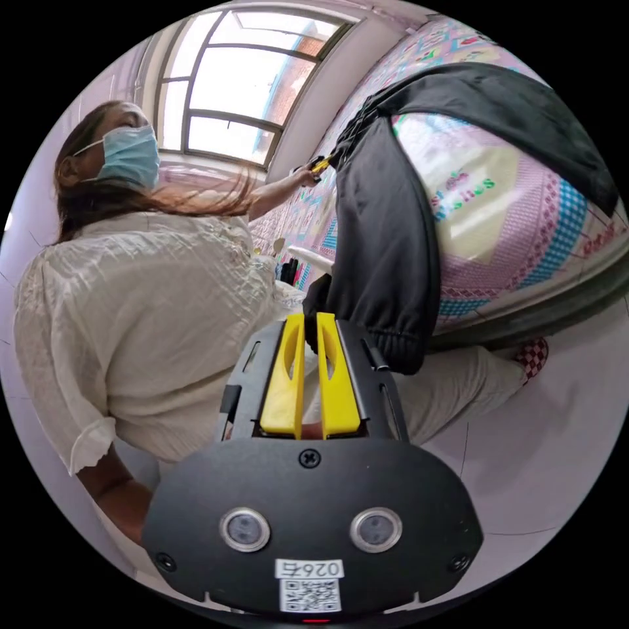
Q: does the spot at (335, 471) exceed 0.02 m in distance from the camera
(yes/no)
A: yes
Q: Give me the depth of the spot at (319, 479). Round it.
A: It's 0.04 m away.
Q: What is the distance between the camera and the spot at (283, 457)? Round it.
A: Close to 0.04 m.
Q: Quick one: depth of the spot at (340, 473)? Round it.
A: It's 0.04 m away.
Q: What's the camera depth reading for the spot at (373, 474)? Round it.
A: Roughly 0.04 m.
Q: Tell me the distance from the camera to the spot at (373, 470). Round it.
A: 0.04 m.
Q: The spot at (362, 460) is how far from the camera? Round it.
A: Around 0.04 m.
